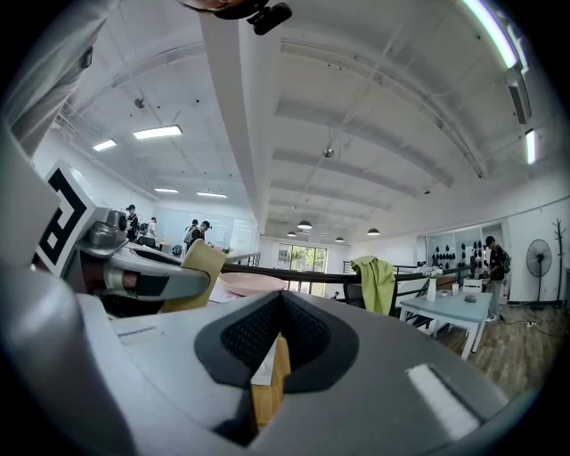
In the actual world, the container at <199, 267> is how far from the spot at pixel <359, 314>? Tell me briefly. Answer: I get 158 mm.
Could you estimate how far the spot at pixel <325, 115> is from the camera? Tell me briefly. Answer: It's 1939 mm away.
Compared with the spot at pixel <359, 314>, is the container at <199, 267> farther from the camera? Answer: Yes
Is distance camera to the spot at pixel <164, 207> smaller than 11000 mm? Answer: Yes
